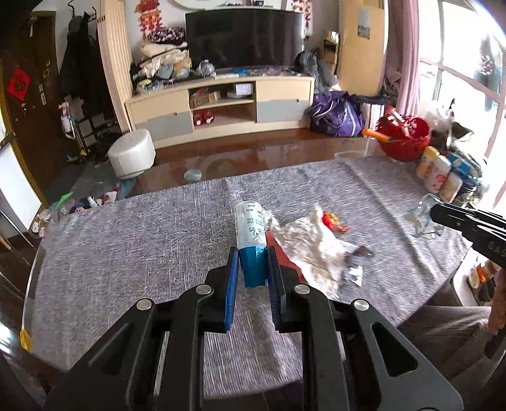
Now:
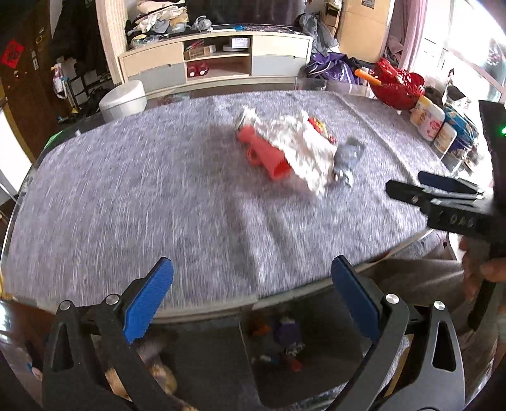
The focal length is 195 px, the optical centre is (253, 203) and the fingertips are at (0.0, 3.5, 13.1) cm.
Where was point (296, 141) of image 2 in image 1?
[312, 253]
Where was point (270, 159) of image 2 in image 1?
[289, 274]
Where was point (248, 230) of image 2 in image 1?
[271, 338]
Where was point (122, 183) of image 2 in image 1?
[151, 284]
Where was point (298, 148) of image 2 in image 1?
[314, 260]
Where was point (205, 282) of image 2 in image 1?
[240, 377]
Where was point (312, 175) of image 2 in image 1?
[326, 286]
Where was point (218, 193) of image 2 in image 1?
[244, 304]
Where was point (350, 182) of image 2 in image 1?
[358, 282]
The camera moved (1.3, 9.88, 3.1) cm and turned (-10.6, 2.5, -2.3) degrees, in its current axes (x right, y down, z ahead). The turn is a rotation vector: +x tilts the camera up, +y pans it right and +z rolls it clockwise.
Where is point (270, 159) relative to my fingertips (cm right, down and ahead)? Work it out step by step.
In image 1: (289, 274)
Lens distortion: too large to triangulate
Depth ≈ 22.0 cm
Right of the camera ≈ 2.0 cm
Down from the camera ≈ -5.1 cm
From the fingertips = (right, down, depth) - fingertips = (2.0, -5.1, 22.0) - (0.0, 3.5, 13.1) = (2.0, -8.6, 8.9) cm
Would the fingertips close on that exact spot? no
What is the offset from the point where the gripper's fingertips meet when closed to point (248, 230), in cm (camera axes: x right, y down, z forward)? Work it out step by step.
In image 1: (271, 338)
Lens distortion: too large to triangulate
Depth ≈ 19.7 cm
Right of the camera = (x - centre x) · depth / focal length = (248 - 253) · 19.7 / 195 = -0.5 cm
Down from the camera = (y - centre y) · depth / focal length = (230 - 203) · 19.7 / 195 = 2.7 cm
From the fingertips = (right, down, depth) - fingertips = (-0.5, 2.7, 19.7) - (0.0, 3.5, 13.1) = (-0.5, -0.8, 6.6) cm
Would the fingertips close on that exact spot? no
